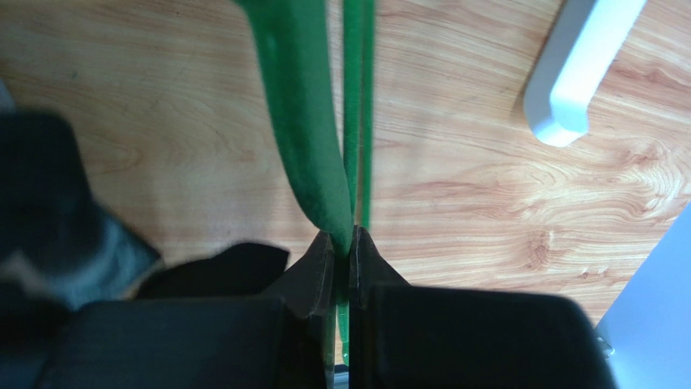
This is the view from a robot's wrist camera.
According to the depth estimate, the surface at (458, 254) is 10.2 in from the camera.
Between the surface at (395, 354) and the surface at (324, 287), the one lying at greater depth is the surface at (324, 287).
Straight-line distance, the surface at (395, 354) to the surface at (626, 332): 20.7 in.
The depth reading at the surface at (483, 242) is 10.3 in.
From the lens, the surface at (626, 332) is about 16.1 in away.
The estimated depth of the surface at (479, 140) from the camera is 8.5 in.
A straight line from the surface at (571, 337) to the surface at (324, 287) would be 2.3 in long.
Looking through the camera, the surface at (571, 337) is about 1.2 in away.
